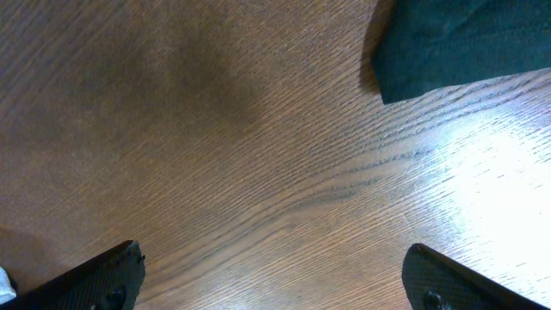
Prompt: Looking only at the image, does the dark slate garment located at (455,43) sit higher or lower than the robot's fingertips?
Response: Higher.

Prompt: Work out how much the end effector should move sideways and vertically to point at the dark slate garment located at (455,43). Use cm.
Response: Right by 9.2 cm, up by 6.4 cm.

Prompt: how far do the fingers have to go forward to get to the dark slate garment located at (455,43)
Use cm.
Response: About 8.0 cm.

